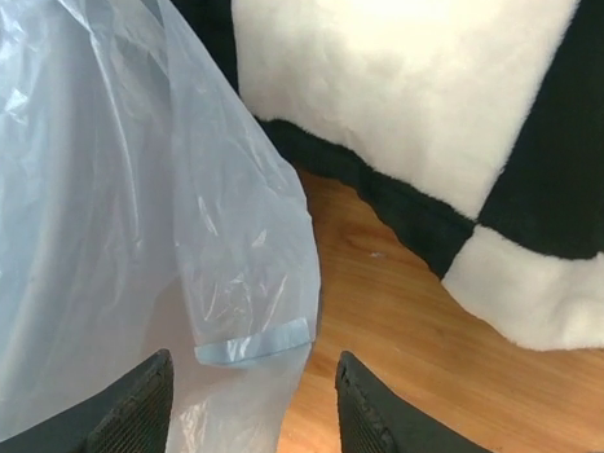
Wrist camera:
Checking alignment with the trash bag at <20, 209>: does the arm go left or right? Left, that's it.
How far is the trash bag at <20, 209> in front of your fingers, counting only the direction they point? 27 millimeters along the approach axis.
